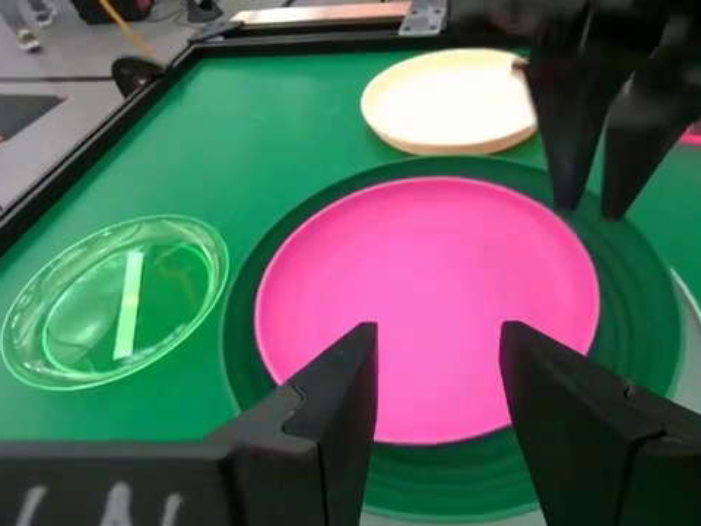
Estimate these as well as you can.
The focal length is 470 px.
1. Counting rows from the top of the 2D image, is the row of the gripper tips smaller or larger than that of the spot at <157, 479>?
smaller
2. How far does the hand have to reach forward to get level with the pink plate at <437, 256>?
19.7 centimeters
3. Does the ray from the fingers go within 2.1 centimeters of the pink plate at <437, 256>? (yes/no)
no
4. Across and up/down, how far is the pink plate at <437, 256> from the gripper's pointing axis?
right 1.8 centimeters, then down 4.3 centimeters
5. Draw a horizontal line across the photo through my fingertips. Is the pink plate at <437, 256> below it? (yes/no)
no
